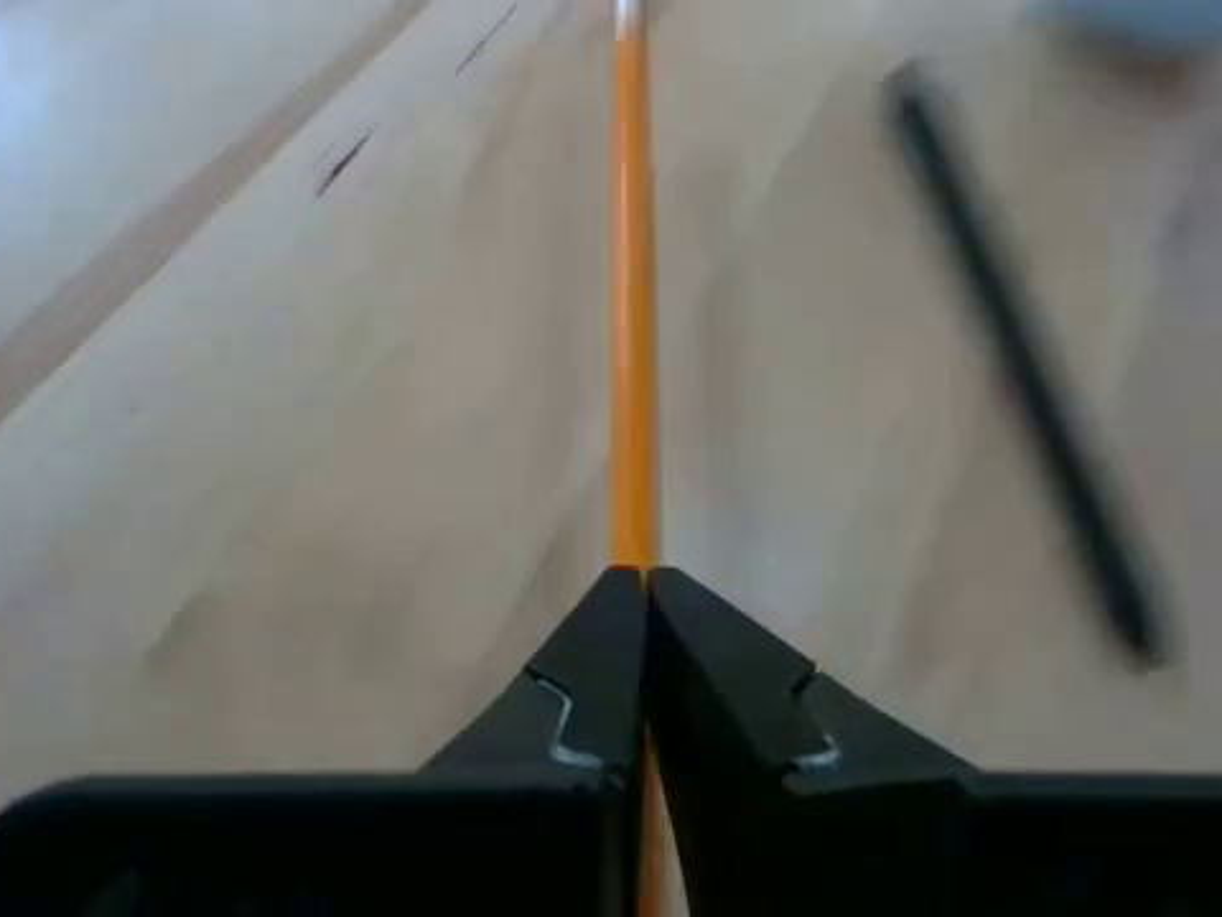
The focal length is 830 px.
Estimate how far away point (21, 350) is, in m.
0.137
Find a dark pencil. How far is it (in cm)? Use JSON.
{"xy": [1106, 551], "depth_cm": 16.4}
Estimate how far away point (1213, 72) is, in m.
0.233
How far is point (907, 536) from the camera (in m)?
0.157
